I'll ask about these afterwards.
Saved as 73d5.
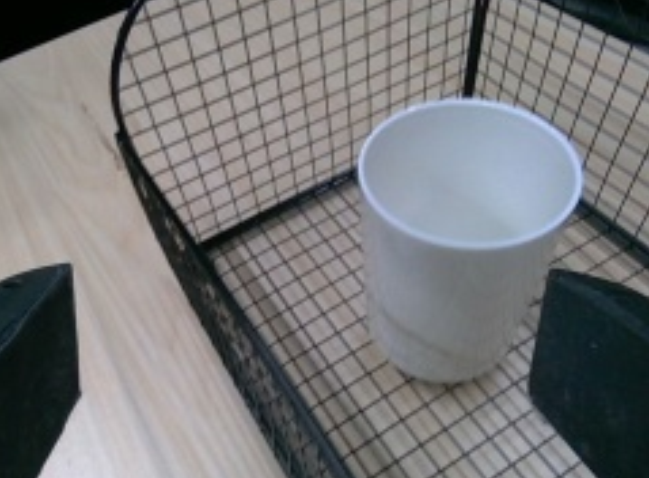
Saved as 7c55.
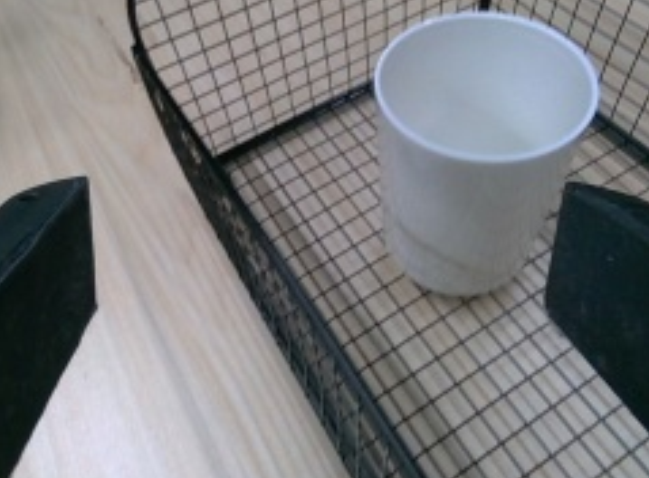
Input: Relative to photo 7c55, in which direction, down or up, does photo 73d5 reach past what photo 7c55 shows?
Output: up
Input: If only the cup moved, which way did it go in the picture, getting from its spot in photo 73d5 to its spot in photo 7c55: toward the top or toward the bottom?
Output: toward the top
